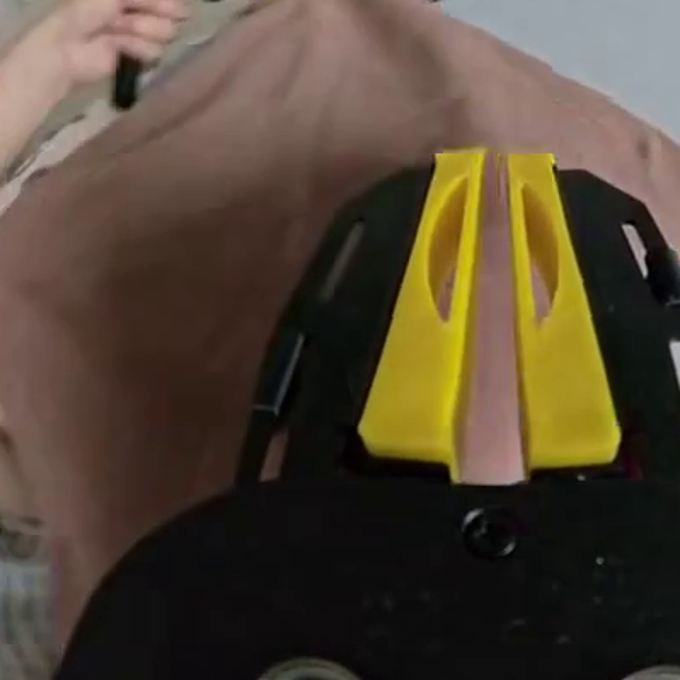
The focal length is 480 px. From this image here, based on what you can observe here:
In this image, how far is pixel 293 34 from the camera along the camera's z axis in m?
0.284

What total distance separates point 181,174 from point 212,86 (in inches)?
2.67

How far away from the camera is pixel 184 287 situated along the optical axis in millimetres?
262

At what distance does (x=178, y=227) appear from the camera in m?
0.269

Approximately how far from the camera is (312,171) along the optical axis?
258mm

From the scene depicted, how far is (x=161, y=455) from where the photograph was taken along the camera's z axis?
25.0 centimetres

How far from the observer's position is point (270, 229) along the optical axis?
25.8 centimetres

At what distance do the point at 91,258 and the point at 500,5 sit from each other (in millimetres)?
361

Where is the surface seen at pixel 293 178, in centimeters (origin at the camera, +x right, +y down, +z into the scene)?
(-2.8, -8.6, 25.9)

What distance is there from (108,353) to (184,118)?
14.9 cm

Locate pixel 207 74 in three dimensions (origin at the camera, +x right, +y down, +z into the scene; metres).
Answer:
(-0.099, -0.165, 0.291)

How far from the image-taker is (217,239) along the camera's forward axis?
263mm

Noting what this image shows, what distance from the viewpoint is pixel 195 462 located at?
0.809 feet

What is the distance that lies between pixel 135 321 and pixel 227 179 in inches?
3.66

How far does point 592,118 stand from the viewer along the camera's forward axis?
20.7cm

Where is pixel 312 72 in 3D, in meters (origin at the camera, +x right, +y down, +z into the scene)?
(-0.025, -0.162, 0.273)

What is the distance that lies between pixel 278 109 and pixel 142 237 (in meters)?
0.110

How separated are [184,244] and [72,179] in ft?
0.348
